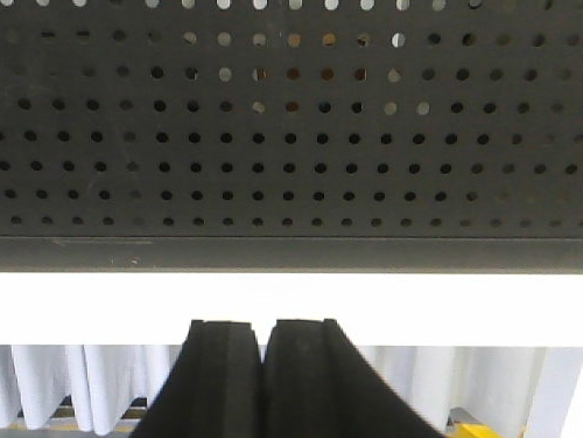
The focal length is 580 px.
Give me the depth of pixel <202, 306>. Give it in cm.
approx. 31.5 centimeters

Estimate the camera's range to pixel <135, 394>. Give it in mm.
approx. 1337 millimeters

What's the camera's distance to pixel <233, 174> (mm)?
approx. 295 millimeters

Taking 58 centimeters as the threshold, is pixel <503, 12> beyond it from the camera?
no

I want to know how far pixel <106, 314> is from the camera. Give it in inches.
approx. 12.2 inches

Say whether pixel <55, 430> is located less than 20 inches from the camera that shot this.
no

